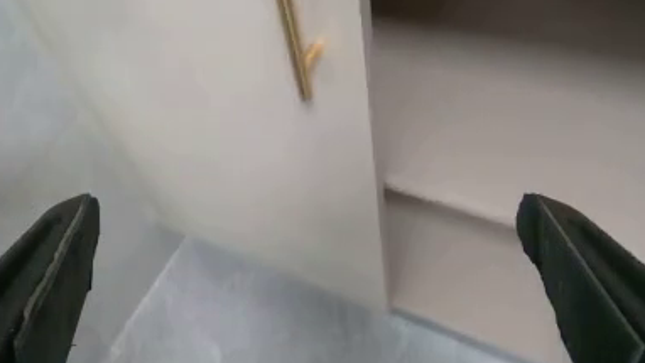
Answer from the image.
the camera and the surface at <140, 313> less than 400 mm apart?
no
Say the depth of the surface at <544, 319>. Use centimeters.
77
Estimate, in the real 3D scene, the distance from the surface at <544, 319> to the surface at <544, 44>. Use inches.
14
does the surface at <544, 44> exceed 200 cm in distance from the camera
no
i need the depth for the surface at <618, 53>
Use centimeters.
62
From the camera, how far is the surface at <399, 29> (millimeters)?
694
